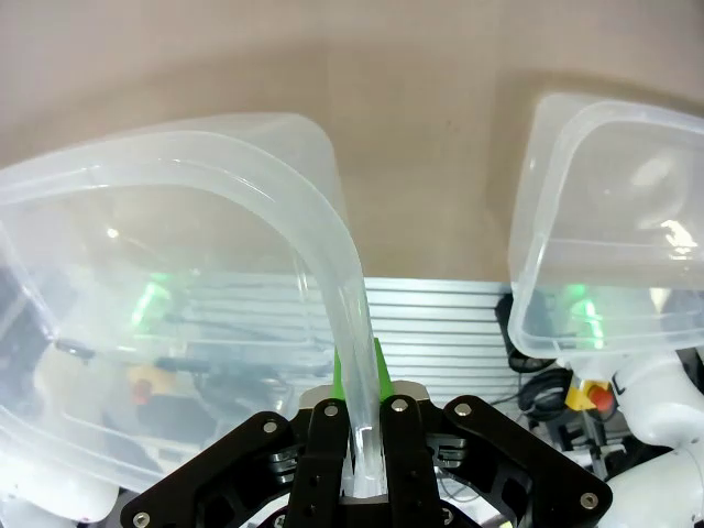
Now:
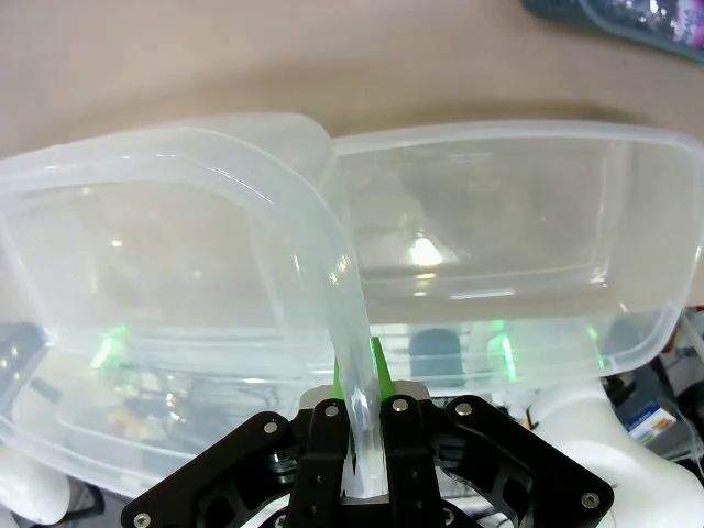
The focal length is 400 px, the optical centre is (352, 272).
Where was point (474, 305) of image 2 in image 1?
[615, 275]
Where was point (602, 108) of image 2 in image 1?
out of view
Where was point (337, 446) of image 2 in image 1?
on the gripper
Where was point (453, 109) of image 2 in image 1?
[659, 101]
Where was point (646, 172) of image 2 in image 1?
out of view
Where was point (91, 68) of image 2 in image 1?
out of view
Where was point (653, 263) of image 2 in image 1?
out of view
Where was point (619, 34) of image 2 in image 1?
out of view
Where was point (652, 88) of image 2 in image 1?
out of view
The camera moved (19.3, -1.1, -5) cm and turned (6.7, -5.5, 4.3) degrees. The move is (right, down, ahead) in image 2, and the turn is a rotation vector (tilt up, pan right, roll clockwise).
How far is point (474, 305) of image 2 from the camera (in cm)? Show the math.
Same point in image 1: (615, 275)
Lens distortion: too large to triangulate
Depth by eye ≈ 38.3 cm
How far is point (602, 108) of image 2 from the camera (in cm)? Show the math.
Same point in image 1: out of view, so can't triangulate
Depth by eye ≈ 26.5 cm
